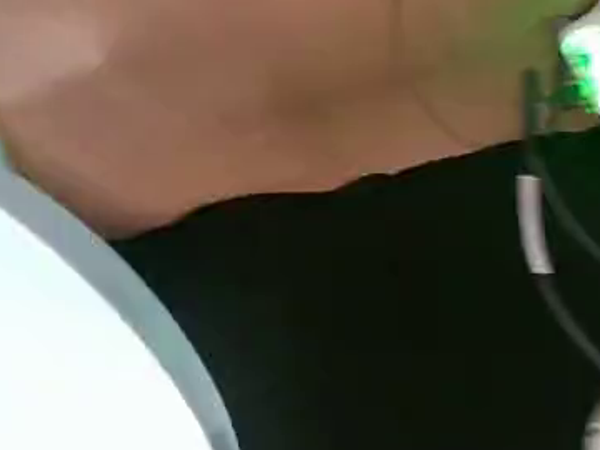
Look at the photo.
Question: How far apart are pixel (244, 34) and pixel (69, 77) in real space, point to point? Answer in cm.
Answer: About 16.0 cm.

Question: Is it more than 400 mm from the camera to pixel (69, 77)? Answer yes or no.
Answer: Yes.

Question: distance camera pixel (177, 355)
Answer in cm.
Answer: About 12.8 cm.

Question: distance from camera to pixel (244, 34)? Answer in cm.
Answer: About 52.4 cm.

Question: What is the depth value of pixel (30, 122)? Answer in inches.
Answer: About 24.3 in.

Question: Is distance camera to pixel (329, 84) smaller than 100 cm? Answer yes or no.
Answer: Yes.

